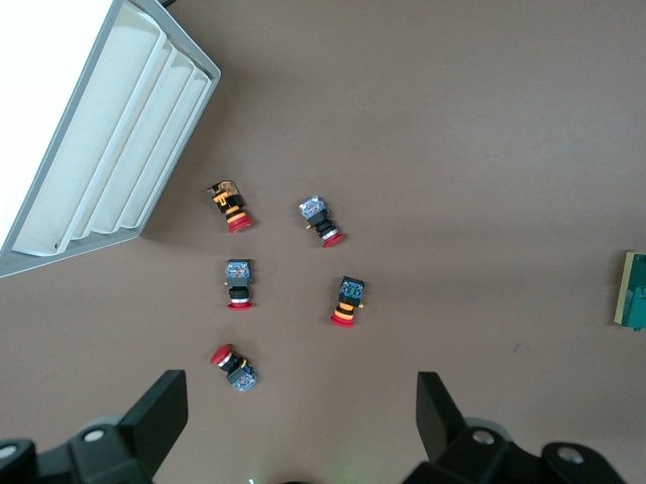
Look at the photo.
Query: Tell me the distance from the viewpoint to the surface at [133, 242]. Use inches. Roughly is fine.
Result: 24 in
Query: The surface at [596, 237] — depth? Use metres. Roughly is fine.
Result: 0.63 m
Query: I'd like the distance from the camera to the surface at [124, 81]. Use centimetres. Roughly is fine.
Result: 37 cm
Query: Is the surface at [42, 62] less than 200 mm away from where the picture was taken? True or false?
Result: False
